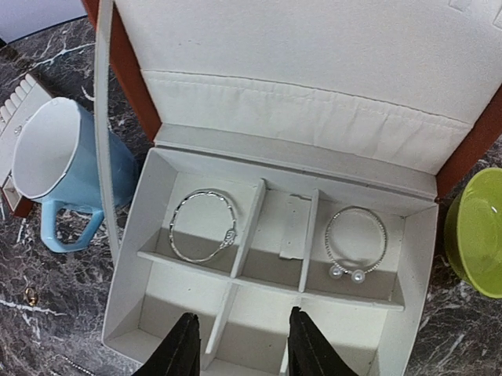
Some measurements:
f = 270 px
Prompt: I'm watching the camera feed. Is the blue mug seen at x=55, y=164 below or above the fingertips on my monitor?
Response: above

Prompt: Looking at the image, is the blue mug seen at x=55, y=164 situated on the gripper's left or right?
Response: left

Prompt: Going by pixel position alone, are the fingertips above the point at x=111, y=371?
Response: yes

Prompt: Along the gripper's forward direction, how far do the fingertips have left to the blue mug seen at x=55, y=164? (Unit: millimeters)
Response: 131 millimeters

